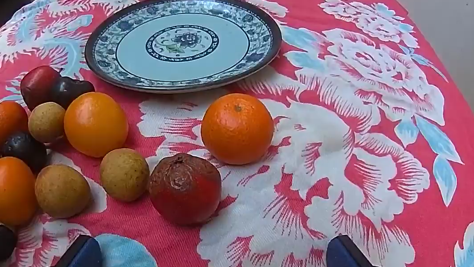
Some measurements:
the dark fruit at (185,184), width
roughly 1.1 inches
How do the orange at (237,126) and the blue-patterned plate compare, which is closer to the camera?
the orange
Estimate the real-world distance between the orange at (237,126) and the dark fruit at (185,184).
roughly 1.4 inches
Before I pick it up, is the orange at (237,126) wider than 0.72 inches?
yes
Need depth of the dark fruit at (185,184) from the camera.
roughly 4.1 inches
